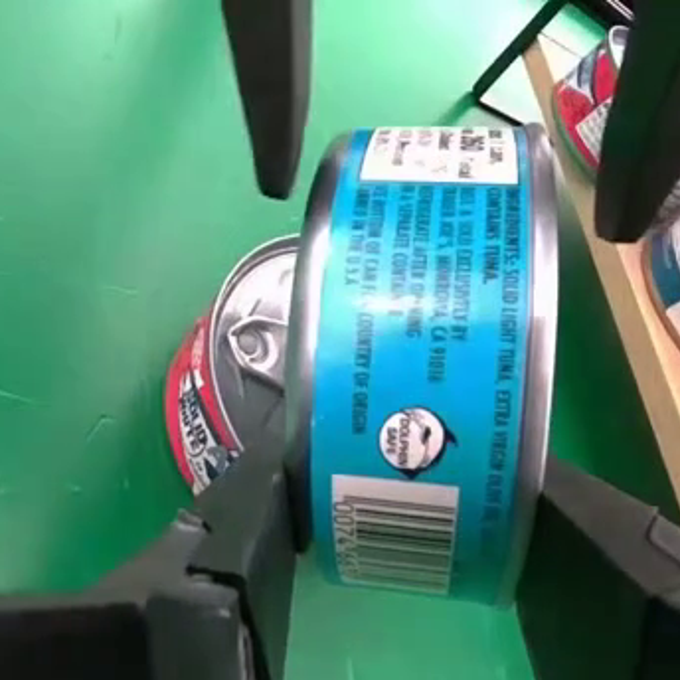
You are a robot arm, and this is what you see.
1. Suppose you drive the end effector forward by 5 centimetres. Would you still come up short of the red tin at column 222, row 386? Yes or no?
no
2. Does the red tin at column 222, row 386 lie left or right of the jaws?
Left!
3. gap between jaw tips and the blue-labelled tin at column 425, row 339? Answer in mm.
About 33 millimetres straight-line.
